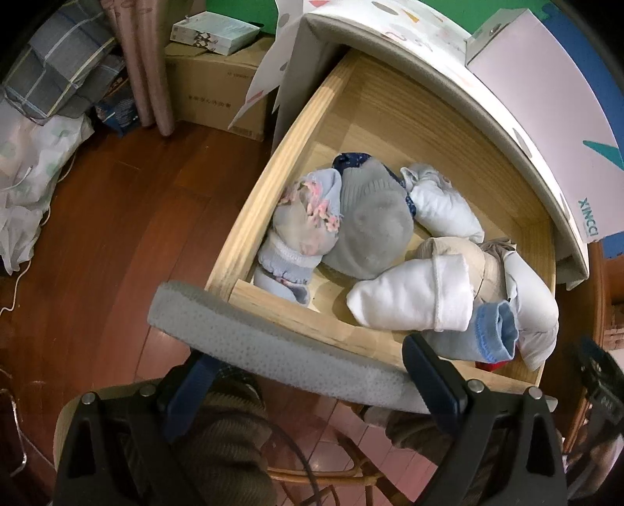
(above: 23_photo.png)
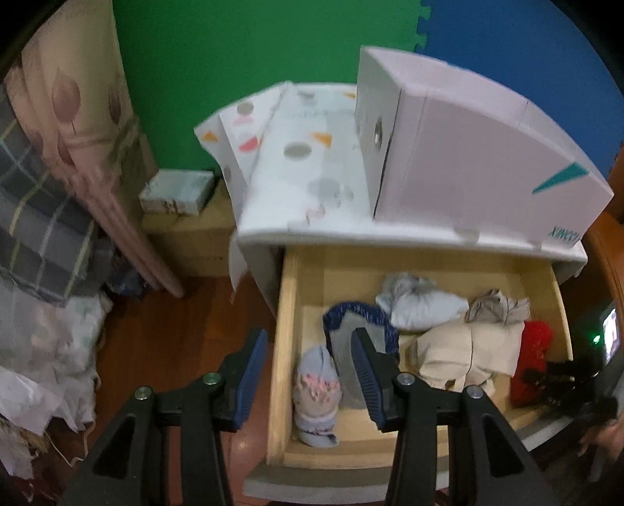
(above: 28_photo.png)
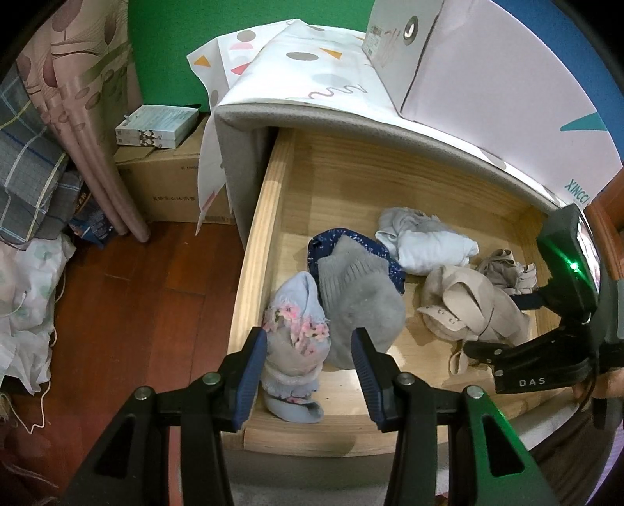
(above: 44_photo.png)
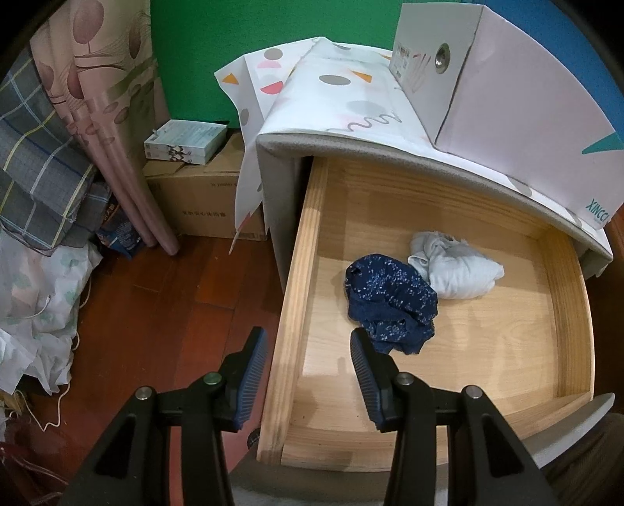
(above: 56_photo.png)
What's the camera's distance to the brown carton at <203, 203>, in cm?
approx. 52.0 centimeters
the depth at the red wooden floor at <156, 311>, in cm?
approx. 55.3 centimeters
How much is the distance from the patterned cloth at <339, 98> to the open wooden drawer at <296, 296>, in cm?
approx. 16.8 centimeters
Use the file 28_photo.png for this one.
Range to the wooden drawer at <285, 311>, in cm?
approx. 23.7 centimeters
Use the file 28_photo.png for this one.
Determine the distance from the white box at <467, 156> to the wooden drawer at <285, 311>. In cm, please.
approx. 21.3 centimeters
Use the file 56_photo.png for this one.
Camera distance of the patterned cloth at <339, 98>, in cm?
approx. 16.5 centimeters
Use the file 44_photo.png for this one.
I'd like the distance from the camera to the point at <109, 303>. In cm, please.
approx. 49.7 centimeters
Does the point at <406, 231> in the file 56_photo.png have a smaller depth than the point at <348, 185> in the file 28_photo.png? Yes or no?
no
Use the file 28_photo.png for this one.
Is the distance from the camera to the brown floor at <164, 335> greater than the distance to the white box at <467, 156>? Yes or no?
yes
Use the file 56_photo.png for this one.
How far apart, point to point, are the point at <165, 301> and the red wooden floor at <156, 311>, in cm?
approx. 4.2 centimeters
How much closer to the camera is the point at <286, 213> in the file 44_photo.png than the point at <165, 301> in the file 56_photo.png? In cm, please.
30.8 centimeters
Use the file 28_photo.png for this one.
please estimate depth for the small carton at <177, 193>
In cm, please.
approx. 53.6 centimeters
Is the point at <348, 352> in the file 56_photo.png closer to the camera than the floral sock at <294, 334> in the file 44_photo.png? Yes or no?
no
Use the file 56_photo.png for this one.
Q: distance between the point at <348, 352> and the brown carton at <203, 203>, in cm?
approx. 48.3 centimeters
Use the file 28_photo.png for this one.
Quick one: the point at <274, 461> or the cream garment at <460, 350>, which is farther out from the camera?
the cream garment at <460, 350>
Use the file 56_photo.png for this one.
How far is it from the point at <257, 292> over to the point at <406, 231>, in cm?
approx. 41.3 centimeters
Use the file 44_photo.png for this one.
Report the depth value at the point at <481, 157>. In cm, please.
approx. 13.2 centimeters
